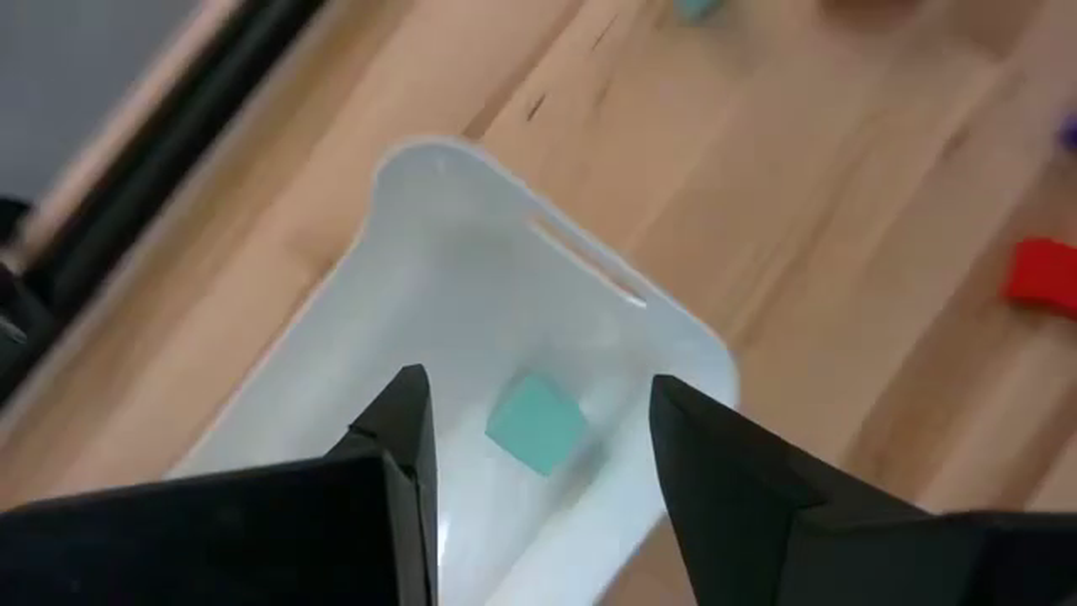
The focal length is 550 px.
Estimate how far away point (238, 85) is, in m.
0.240
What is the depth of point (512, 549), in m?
0.243
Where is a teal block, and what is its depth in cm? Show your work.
Position in the image: (537, 419)
Edges: (500, 394), (573, 448)
Size in pixels = √((573 − 500)² + (448 − 394)²) = 91 px
Real size ≈ 4.0 cm
Distance = focal length × real size / size in pixels = 550 × 4.0 / 91 = 24.2 cm
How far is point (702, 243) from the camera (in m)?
0.252
